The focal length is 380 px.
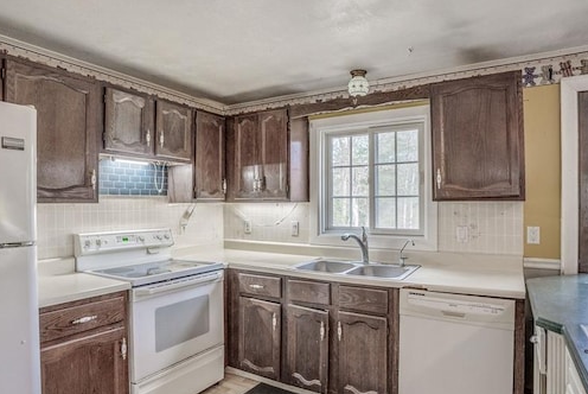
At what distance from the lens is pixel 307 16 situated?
1.88 meters

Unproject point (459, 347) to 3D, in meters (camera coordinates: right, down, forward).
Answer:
(0.88, 0.80, 1.94)

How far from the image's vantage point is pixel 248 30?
2.04 metres

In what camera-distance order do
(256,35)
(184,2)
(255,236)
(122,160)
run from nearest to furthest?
(184,2) → (256,35) → (122,160) → (255,236)

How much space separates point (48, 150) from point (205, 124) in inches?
48.7

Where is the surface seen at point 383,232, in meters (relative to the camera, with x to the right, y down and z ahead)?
(0.69, 0.27, 2.88)

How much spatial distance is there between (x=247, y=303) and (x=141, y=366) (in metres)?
0.79

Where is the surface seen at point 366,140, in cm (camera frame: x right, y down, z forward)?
(58, -44, 301)

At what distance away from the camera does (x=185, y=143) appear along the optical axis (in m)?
3.01

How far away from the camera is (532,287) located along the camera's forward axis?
193 centimetres

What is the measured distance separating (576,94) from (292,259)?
2165 millimetres

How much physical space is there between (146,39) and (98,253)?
1396mm

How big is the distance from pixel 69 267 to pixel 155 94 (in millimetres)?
1342

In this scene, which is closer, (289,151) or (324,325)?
(324,325)

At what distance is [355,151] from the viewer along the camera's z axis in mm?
3051

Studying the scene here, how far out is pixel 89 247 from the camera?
8.29ft

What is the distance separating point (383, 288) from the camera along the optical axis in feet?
7.17

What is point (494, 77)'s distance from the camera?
2.17 m

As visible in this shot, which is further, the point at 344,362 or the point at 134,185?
the point at 134,185

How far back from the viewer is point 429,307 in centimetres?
202

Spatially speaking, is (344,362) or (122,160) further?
(122,160)

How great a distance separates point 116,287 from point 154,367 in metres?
0.56

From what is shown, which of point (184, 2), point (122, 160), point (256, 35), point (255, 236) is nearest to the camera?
point (184, 2)
